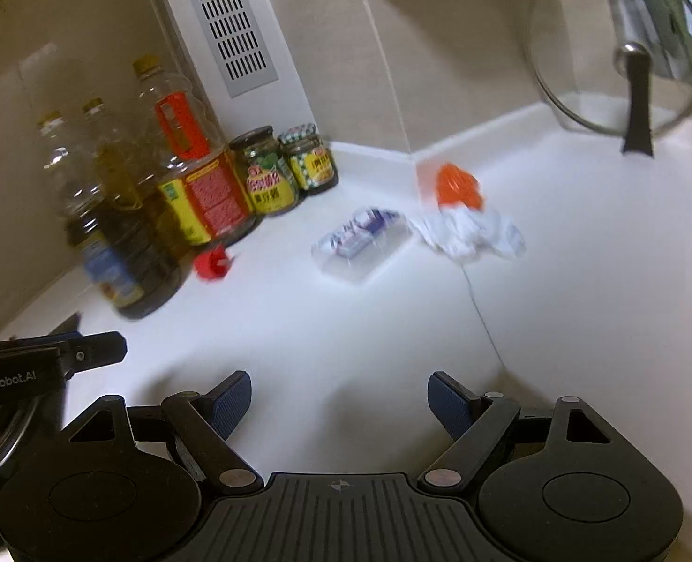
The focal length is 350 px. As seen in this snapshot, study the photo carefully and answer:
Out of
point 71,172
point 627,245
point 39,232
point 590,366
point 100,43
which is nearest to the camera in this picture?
point 590,366

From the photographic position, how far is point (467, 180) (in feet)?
1.079

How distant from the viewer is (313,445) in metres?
0.199

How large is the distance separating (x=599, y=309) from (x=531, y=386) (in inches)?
3.47

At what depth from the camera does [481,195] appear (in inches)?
14.89

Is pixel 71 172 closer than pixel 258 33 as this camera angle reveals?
Yes

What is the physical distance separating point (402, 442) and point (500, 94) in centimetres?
45.9

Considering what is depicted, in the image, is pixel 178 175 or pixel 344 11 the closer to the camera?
pixel 344 11

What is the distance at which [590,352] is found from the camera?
18.5 cm

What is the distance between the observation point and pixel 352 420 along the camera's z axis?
207 millimetres

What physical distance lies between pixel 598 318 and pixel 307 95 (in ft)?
1.646

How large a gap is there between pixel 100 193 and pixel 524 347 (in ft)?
1.459

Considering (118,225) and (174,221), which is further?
(174,221)

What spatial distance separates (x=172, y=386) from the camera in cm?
27.8

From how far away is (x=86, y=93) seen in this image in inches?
16.60

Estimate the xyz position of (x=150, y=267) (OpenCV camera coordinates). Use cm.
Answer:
(-23.7, -1.8, 37.9)

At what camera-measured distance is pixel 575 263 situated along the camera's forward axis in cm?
25.0

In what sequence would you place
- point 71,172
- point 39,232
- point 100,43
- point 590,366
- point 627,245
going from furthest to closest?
1. point 39,232
2. point 100,43
3. point 71,172
4. point 627,245
5. point 590,366

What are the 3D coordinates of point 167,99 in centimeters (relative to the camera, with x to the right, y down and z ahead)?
(-21.9, -22.8, 35.0)

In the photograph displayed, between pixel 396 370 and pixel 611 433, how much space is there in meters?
0.171

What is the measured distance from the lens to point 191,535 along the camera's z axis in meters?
0.040

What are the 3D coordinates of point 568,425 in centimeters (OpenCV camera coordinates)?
(5.9, 3.7, 7.3)

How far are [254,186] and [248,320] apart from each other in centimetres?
22.3
